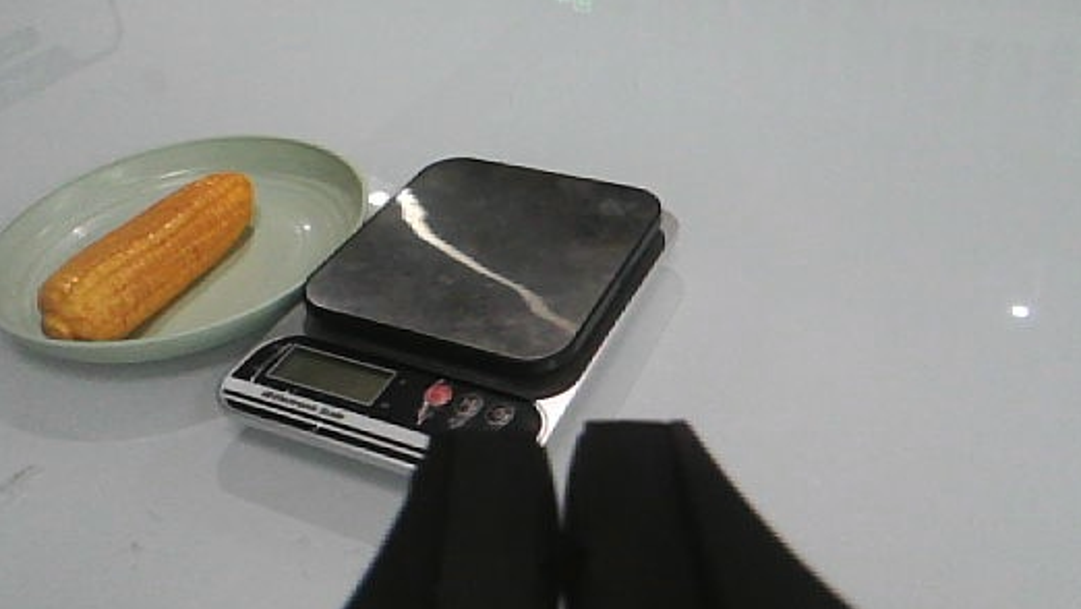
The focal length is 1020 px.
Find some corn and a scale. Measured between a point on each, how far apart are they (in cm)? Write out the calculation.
Corn: at (131, 274), depth: about 48.7 cm
Scale: at (462, 315), depth: about 44.1 cm
Difference across the image: about 16.1 cm
Depth difference = 48.7 - 44.1 = 4.6 cm
Straight-line distance = sqrt(difference across the image^2 + depth difference^2) = sqrt(16.1^2 + 4.6^2) = 16.7 cm
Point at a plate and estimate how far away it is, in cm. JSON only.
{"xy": [309, 191], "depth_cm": 59.2}
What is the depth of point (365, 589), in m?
0.084
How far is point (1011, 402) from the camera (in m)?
0.429
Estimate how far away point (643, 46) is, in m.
0.763
